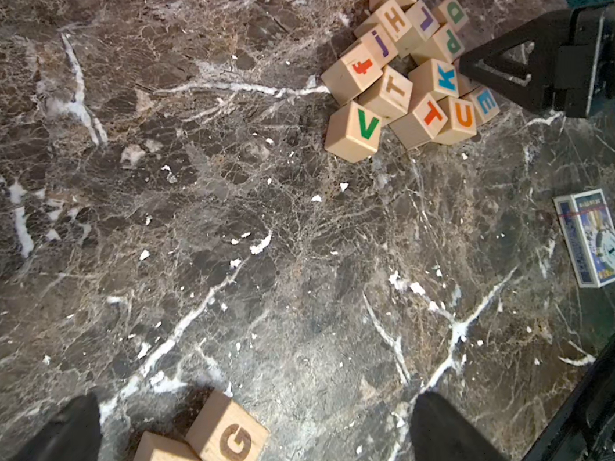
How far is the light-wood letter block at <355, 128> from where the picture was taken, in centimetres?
28.8 cm
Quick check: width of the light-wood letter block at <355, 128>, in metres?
0.040 m
